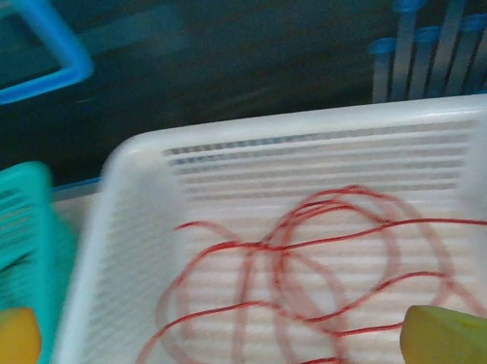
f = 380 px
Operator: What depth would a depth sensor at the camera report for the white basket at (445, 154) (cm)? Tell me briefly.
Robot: 30.4 cm or so.
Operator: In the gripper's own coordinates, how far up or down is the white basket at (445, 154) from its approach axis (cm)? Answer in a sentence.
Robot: You'd move 3.9 cm down.
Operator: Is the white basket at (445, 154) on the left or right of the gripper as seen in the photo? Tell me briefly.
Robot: From what I can see, right.
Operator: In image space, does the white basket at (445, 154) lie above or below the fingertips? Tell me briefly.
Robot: The white basket at (445, 154) appears above the fingertips in the shot.
